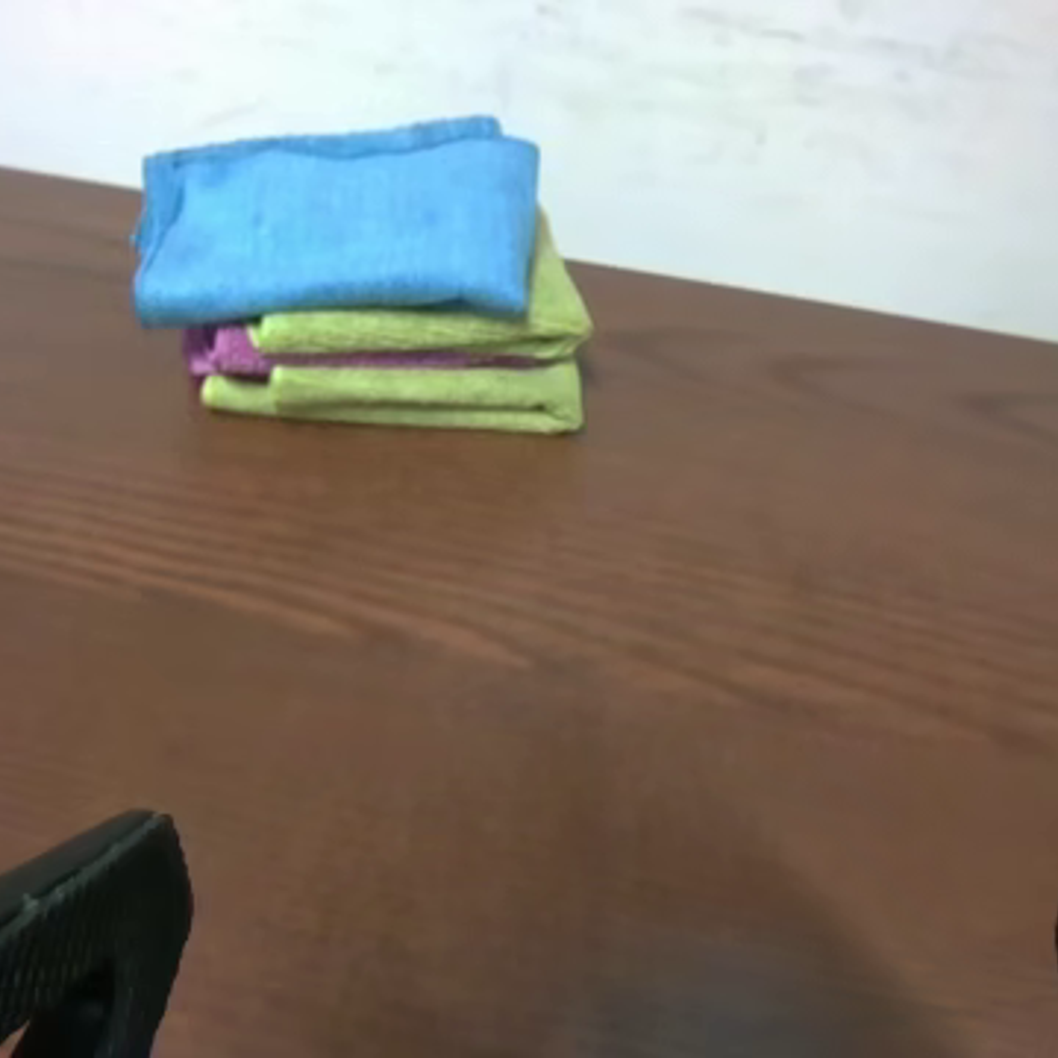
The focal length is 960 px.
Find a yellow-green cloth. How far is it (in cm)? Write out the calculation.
Position in the image: (477, 398)
Edges: (201, 395), (580, 395)
Size in pixels = 580 - 201 = 379 px
Real size ≈ 16.5 cm
Depth = focal length * real size / size in pixels = 960 * 16.5 / 379 = 41.8 cm
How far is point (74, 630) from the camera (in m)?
0.317
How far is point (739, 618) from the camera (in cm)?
36.3
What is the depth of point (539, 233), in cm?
45.0
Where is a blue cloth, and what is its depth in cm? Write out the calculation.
Position in the image: (365, 218)
Edges: (140, 228), (536, 214)
Size in pixels = sqrt((536 - 140)^2 + (228 - 214)^2) = 396 px
Real size ≈ 17.1 cm
Depth = focal length * real size / size in pixels = 960 * 17.1 / 396 = 41.5 cm
